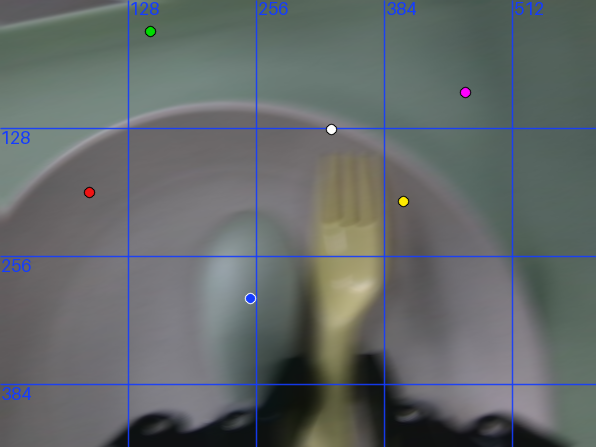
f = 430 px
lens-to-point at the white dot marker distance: 134 mm
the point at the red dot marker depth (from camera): 147 mm
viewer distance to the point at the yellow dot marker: 145 mm
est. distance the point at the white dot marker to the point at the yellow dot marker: 35 mm
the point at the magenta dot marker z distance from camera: 158 mm
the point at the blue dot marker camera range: 145 mm
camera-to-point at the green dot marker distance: 163 mm
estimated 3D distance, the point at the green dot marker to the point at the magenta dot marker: 120 mm
